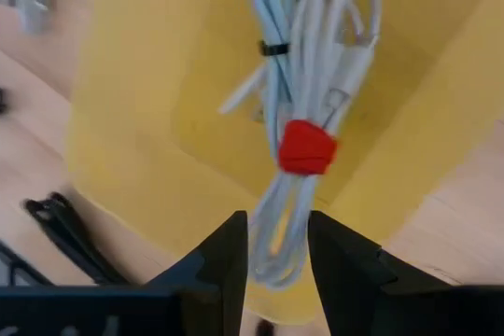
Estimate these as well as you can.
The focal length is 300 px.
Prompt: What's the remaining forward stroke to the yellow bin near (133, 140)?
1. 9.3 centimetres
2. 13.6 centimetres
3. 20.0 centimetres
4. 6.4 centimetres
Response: 1

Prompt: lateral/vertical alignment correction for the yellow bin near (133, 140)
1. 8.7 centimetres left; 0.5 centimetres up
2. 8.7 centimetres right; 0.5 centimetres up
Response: 1

